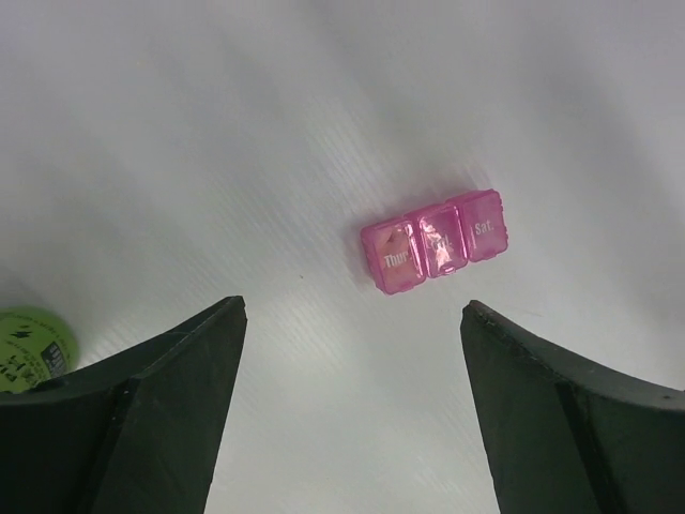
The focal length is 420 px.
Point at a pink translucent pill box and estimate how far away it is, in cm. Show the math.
Location: (434, 240)
Endpoints: (368, 265), (504, 218)
Span in pixels = sqrt((504 - 368)^2 + (265 - 218)^2) = 144 px
Real span: about 8.7 cm
Distance = focal length * real span / span in pixels = 420 * 8.7 / 144 = 25.4 cm
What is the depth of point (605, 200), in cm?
29.9
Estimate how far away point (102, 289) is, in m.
0.212
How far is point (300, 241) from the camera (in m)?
0.239
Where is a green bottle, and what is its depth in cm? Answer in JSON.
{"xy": [39, 350], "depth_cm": 17.8}
